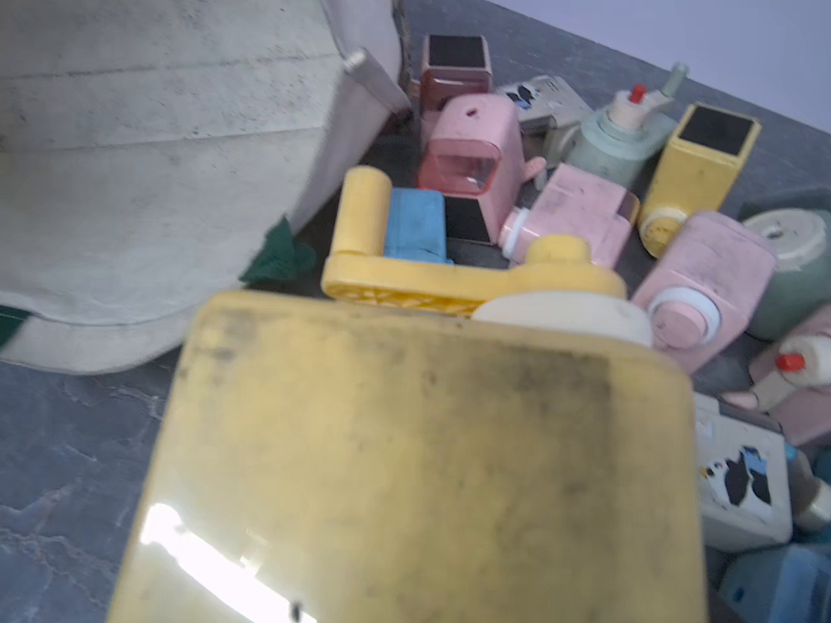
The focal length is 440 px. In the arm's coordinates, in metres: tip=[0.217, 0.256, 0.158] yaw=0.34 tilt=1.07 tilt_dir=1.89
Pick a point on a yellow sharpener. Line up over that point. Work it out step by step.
Yellow sharpener: pixel (709, 147)
Going straight down, the gripper lands at: (417, 620)
Error right in the image ≈ 0.181 m
Error up in the image ≈ 0.237 m
Image right, in the arm's axes = (cos(yaw), sin(yaw)) = (cos(0.34), sin(0.34)) = (0.943, 0.333)
Image up, in the arm's axes = (-sin(yaw), cos(yaw)) = (-0.333, 0.943)
Move = error right × image right + error up × image up = 0.181 × (0.943, 0.333) + 0.237 × (-0.333, 0.943) = (0.092, 0.284) m
Target = tip + move = (0.217, 0.256) + (0.092, 0.284) = (0.309, 0.540) m
Distance to move = √(0.092² + 0.284²) = 0.299 m
Lined up before the move (within 0.02 m)? 0.299 ≥ 0.02, so no
